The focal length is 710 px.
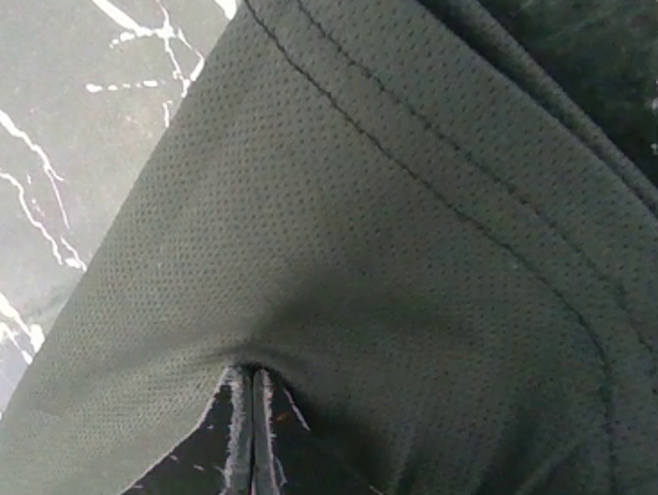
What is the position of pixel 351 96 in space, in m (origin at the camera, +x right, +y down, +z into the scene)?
(0.003, -0.024, 0.115)

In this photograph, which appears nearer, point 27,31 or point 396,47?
point 396,47

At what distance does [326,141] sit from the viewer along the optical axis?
118mm

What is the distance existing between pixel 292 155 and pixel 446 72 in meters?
0.029

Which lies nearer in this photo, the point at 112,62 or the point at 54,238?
the point at 112,62

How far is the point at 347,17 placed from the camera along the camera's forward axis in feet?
0.362

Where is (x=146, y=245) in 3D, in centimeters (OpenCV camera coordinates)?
(-3.7, 0.0, 14.1)

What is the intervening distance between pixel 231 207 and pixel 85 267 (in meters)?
0.057

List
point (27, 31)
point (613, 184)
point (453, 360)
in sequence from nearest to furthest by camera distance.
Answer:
point (613, 184) < point (453, 360) < point (27, 31)

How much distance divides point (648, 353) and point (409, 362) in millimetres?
39

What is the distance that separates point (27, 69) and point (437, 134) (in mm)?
95

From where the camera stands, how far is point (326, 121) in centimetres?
11.7

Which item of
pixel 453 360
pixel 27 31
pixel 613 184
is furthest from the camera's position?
pixel 27 31

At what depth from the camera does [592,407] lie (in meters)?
0.116

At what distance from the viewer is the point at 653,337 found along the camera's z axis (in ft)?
0.351

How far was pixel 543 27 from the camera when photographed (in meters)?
0.103

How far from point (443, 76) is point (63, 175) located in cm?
9.3

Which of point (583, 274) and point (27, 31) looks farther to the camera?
point (27, 31)

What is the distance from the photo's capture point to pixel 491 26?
10.4cm

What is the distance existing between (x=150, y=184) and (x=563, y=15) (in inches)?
3.05

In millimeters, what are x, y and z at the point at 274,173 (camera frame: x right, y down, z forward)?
(-10, -13, 123)

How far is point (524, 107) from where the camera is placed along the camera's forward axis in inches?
4.10

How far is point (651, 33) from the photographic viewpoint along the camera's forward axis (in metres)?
0.097
